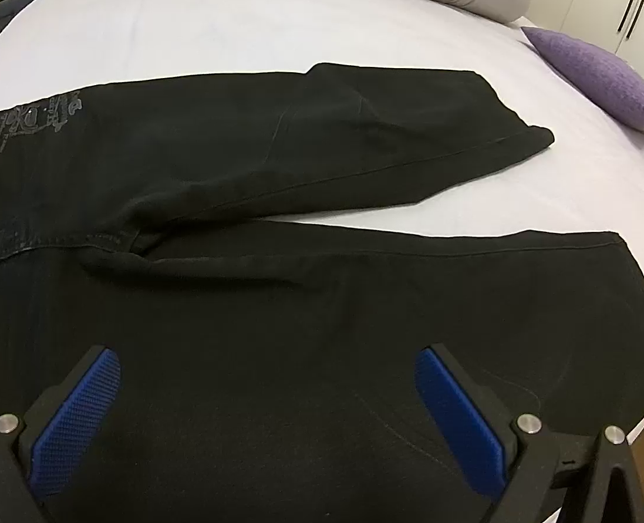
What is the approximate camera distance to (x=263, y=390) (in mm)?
177

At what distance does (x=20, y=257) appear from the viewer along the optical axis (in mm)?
177

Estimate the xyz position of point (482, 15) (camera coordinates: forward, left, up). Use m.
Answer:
(0.811, -0.512, 0.708)

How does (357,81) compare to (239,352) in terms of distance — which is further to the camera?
(357,81)

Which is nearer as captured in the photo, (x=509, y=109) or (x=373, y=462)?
(x=373, y=462)

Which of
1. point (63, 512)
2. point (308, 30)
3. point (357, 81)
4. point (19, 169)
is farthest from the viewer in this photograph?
point (308, 30)

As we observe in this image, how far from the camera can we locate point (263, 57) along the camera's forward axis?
39.3 cm

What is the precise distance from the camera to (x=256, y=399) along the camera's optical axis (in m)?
0.17

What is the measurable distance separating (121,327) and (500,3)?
46.42 inches

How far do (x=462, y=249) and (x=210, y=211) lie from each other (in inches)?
7.31

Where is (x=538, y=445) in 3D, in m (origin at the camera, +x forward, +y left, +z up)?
(0.063, -0.050, -0.041)

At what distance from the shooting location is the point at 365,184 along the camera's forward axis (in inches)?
10.94

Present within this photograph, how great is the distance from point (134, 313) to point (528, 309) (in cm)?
26.9

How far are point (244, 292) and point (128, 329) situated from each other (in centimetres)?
7.1

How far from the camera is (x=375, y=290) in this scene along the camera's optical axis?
22.5cm

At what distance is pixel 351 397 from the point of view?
0.602 feet

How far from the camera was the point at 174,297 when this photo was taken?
19.3 centimetres
